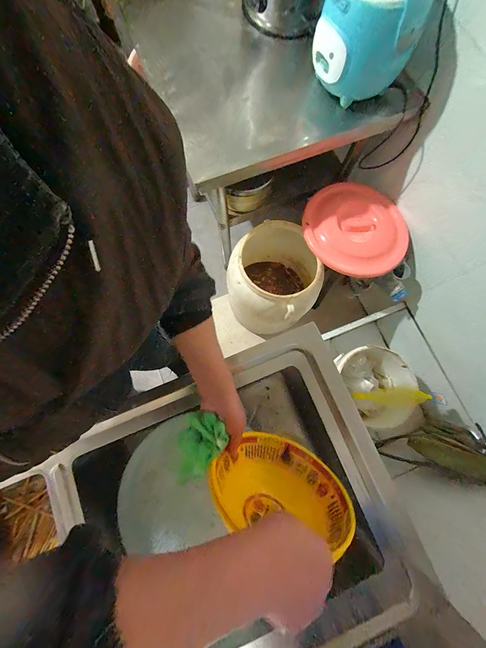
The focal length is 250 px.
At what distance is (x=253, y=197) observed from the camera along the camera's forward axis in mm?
856

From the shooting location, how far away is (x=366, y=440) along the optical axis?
19.49 inches

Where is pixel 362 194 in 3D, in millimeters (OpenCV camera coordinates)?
(426, -460, 874)

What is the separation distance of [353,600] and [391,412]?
618 millimetres

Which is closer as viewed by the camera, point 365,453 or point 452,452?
point 365,453

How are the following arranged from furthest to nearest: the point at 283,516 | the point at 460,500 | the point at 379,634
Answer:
the point at 460,500 > the point at 379,634 > the point at 283,516

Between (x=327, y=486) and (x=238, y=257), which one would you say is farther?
(x=238, y=257)

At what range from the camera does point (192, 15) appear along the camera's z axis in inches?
36.84

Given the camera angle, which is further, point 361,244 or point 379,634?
point 361,244

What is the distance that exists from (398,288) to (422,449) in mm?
568

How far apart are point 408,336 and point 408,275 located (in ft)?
1.143

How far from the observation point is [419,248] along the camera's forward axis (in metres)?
1.023

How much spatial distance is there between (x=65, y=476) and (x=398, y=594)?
0.661 metres

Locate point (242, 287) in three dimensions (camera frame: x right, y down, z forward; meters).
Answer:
(-0.001, -0.134, 0.904)

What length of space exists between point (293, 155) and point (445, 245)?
2.310ft

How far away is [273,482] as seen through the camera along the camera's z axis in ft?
1.460

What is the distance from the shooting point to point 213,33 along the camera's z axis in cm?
91.0

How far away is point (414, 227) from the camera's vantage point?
3.140 feet

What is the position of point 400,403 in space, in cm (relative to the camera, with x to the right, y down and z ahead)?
(59.0, 29.8, 92.3)

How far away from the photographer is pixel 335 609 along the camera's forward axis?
1.531 feet

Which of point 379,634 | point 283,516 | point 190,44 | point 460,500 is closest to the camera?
point 283,516

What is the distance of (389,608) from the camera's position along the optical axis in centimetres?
44.1

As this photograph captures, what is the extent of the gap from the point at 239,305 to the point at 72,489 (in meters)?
0.776
